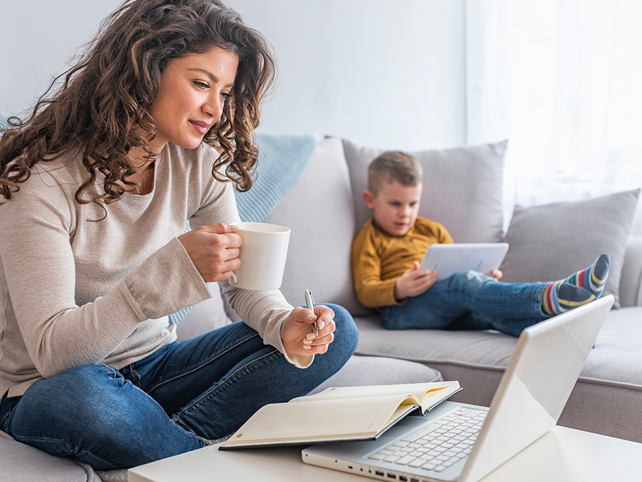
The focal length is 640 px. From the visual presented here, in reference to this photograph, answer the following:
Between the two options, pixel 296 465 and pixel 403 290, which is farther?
pixel 403 290

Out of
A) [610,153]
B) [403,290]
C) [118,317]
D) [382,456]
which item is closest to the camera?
[382,456]

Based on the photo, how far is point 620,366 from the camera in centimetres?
124

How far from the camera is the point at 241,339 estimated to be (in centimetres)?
114

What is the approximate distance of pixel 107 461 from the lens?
89 centimetres

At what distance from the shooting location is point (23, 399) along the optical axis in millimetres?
934

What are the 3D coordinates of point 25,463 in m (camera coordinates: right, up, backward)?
(-0.39, -0.30, -0.88)

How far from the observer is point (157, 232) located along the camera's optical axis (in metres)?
1.13

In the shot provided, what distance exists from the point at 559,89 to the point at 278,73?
1130mm

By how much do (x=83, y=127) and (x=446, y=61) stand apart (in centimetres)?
204

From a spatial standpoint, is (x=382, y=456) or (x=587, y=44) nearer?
(x=382, y=456)

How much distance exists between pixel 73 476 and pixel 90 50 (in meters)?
0.68

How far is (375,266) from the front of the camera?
1880mm

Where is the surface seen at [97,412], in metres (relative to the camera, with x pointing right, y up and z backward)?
(-0.29, -0.22, -0.85)

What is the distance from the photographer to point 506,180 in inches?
103

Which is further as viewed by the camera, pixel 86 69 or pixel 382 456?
pixel 86 69

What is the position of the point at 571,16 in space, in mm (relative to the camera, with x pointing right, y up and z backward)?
(954, 854, -2390)

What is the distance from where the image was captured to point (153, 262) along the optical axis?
91 centimetres

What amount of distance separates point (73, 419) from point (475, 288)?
1.05m

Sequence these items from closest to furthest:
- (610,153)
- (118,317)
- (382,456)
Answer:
(382,456) < (118,317) < (610,153)

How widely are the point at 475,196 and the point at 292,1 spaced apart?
94cm

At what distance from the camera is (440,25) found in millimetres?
2742

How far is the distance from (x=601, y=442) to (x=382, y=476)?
303 millimetres
